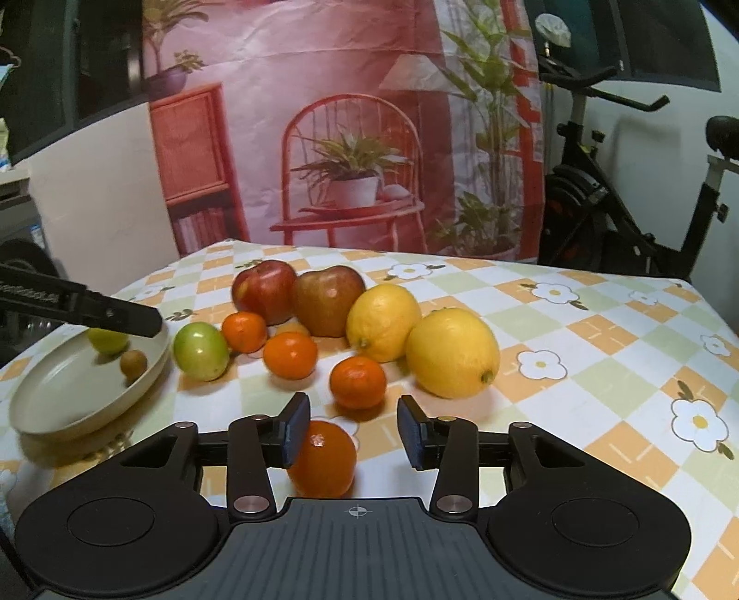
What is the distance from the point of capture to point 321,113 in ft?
2.632

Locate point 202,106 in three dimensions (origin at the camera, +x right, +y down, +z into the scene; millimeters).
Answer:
(-394, -560, 704)

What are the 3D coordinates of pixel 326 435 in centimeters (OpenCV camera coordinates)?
(-1.1, 4.4, 13.0)

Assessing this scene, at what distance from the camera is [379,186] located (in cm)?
93.9

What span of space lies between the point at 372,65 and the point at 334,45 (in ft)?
0.399

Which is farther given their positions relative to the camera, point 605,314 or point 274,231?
point 274,231

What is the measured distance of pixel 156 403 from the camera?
24.0cm

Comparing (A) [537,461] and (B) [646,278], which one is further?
(B) [646,278]

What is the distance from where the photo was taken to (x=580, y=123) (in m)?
0.878

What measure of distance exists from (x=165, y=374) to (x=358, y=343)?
0.180 m

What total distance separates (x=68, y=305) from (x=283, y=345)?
153mm

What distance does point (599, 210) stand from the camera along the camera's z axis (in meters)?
0.927

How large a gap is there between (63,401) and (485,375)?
0.360 metres

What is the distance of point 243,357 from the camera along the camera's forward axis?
0.289 metres

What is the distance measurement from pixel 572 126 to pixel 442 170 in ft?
1.868

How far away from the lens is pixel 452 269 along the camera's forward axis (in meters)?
0.419

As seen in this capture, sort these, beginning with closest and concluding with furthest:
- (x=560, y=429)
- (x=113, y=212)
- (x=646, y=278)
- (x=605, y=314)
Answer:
(x=560, y=429) < (x=605, y=314) < (x=646, y=278) < (x=113, y=212)

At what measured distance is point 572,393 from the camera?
200 mm

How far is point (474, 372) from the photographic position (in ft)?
0.607

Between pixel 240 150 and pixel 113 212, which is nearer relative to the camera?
pixel 240 150

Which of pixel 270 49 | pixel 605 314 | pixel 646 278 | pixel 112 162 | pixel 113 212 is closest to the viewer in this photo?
pixel 605 314

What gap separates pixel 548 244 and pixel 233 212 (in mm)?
1148

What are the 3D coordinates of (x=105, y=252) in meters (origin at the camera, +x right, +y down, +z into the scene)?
(-0.941, -0.265, 1.042)
